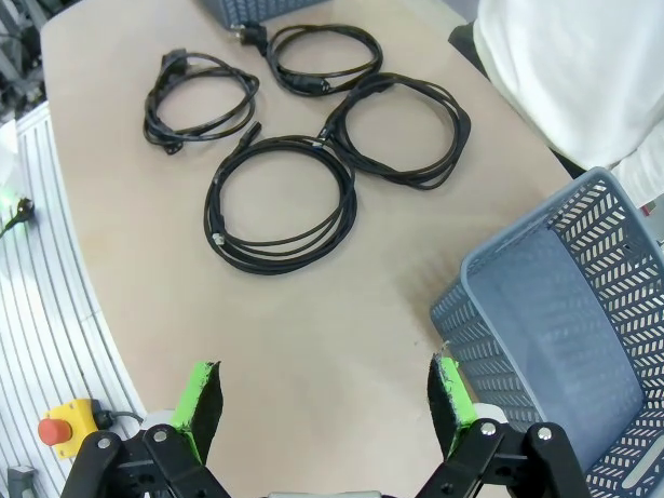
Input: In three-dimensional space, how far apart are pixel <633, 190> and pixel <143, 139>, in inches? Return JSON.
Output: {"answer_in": 25.9}
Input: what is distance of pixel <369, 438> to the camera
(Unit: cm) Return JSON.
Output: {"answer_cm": 35.2}
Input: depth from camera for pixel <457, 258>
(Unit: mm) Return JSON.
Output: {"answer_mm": 418}
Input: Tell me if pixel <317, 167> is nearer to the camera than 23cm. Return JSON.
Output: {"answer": false}
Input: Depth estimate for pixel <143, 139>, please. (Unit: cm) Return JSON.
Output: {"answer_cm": 45.6}
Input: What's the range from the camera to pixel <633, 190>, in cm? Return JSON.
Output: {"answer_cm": 41.1}
